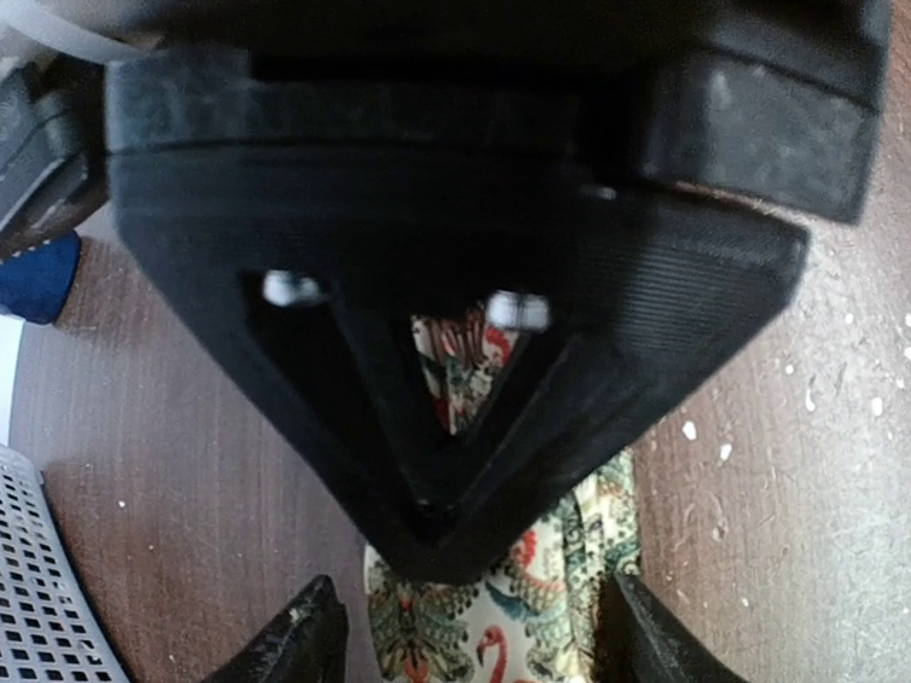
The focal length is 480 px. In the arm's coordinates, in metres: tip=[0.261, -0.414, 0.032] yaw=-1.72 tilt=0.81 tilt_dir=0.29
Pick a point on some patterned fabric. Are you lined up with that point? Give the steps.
Patterned fabric: pixel (517, 626)
Going straight down, the gripper lands at: (473, 599)
Gap right in the picture: about 0.012 m
Gap up in the picture: about -0.003 m
Picture right, in the arm's axes = (cos(yaw), sin(yaw)) = (cos(-1.72), sin(-1.72)) = (-0.149, -0.989)
Picture up, in the arm's axes = (-sin(yaw), cos(yaw)) = (0.989, -0.149)
Move = gap right * picture right + gap up * picture up = 0.012 * (-0.149, -0.989) + (-0.003) * (0.989, -0.149) = (-0.005, -0.011) m
Target = tip + move = (0.261, -0.414) + (-0.005, -0.011) = (0.256, -0.425) m
Length of the move = sqrt((-0.005)^2 + (-0.011)^2) = 0.012 m
Lined up (within 0.02 m)? 0.012 < 0.02, so yes
